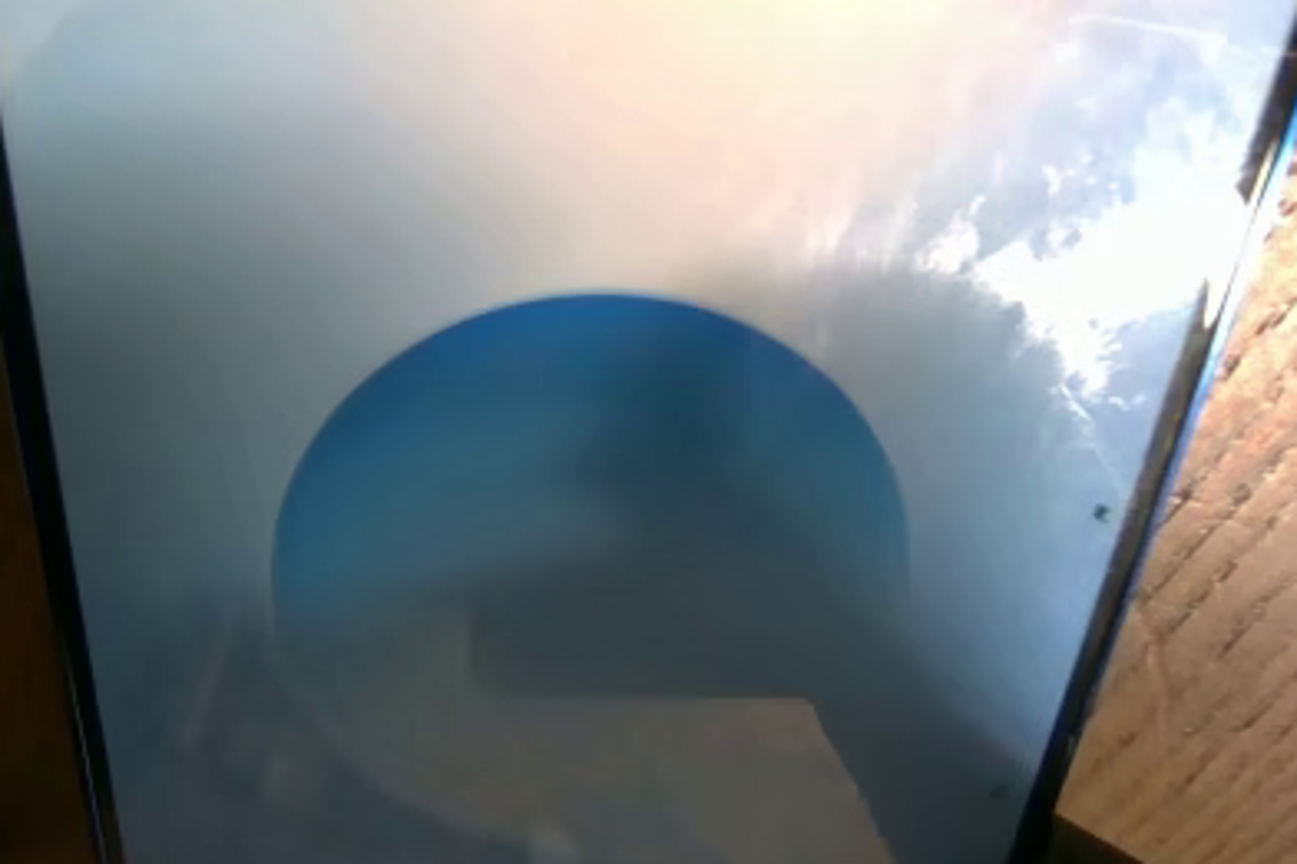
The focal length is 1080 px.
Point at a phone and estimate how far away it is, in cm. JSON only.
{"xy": [623, 243], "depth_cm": 7.1}
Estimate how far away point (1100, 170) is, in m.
0.07
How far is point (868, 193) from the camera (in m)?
0.07
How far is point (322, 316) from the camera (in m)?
0.07
